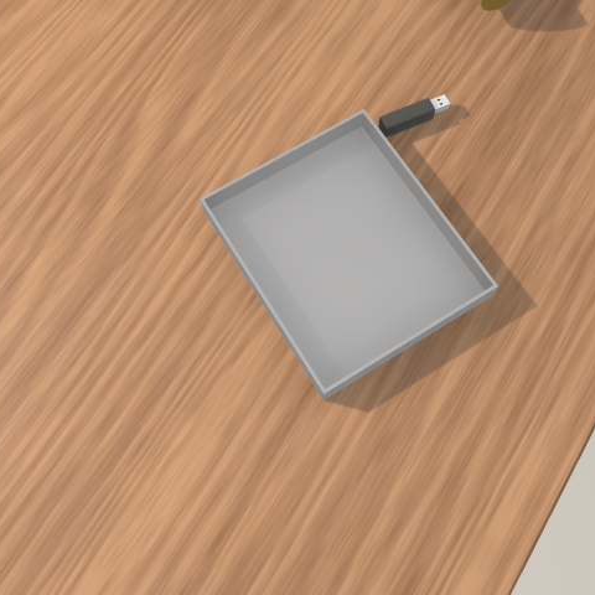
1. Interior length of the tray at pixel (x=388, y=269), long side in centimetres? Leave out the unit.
14.0
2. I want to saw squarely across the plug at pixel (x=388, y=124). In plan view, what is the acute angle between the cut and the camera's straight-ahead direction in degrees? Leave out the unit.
24
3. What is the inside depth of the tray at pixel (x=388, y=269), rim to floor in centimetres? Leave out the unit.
1.5
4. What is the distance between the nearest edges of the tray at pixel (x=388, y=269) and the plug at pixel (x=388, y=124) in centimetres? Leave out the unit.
0.6
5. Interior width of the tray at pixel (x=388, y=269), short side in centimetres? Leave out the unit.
11.7
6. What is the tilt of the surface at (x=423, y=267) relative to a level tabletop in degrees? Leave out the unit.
0
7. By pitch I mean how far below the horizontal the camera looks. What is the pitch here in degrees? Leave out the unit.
70
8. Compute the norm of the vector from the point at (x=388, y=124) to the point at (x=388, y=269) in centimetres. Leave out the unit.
9.7
